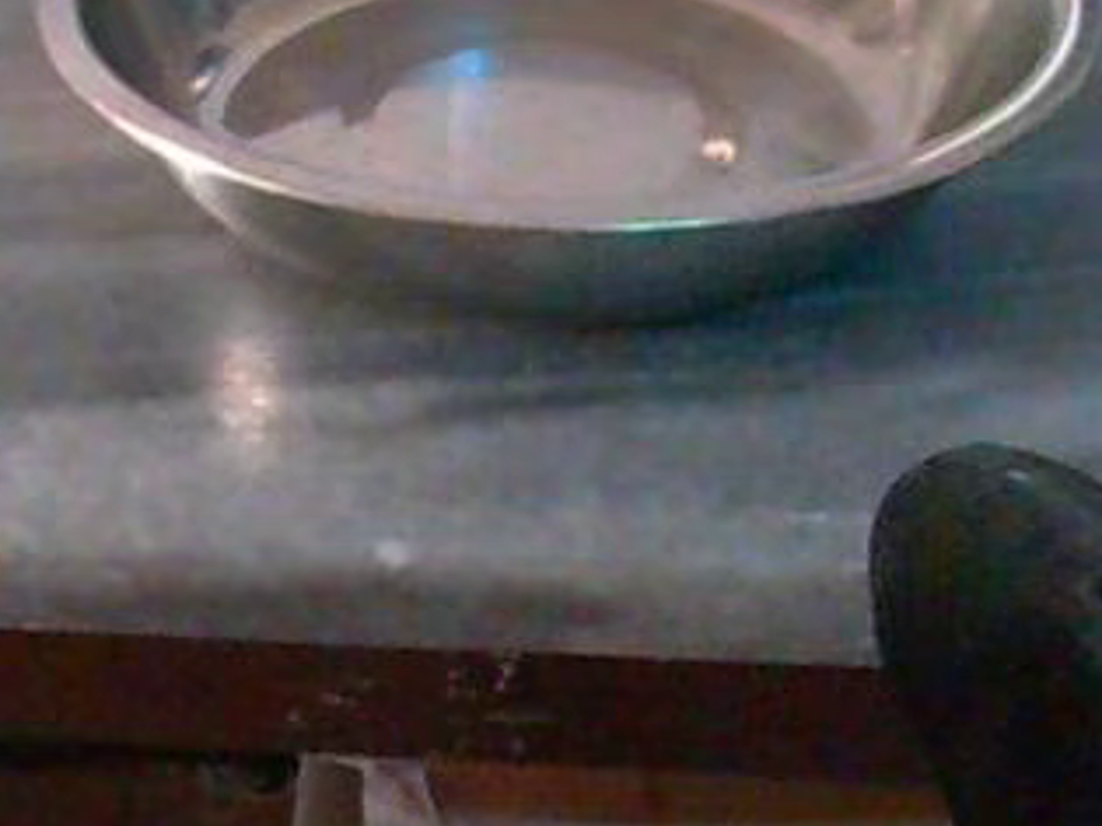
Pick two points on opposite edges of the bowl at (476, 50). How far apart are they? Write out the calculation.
Physical span ≈ 13.4 cm
Opposite edges: (47, 50), (1089, 50)
Span in the image = 1089 − 47 = 1042 px
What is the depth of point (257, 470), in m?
0.172
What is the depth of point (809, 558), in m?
0.159
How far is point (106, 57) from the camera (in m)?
0.204
